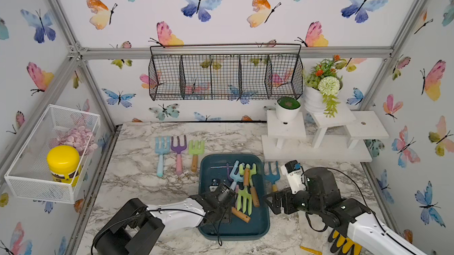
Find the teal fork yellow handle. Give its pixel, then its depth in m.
(271, 176), 1.059 m
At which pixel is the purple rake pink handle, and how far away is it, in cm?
(178, 158), 110.2 cm
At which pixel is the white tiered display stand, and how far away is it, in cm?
(334, 145), 113.2 cm
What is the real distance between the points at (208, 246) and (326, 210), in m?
0.441
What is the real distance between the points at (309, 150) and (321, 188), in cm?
54.4
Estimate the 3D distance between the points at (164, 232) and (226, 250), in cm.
43.4
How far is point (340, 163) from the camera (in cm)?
110.3
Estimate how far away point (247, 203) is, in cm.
96.0
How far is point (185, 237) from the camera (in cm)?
89.6
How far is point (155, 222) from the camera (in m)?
0.487
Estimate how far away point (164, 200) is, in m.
0.992
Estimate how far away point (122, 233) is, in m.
0.506
